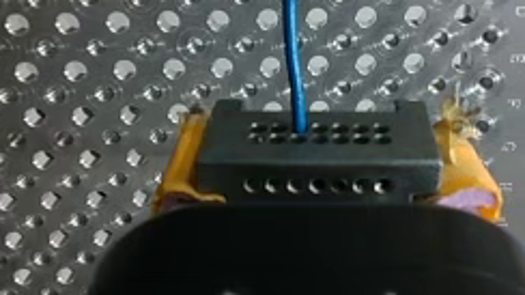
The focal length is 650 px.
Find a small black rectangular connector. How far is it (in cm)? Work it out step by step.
Position in the image: (364, 156)
Edge pixels: (201, 150), (435, 150)
Size in pixels = 435 - 201 = 234 px
Physical size ≈ 4.1 cm
Distance = focal length × physical size / size in pixels = 650 × 4.1 / 234 = 11.4 cm
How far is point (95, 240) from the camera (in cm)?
30.7
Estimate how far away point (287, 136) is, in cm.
11.5
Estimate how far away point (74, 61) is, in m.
0.269
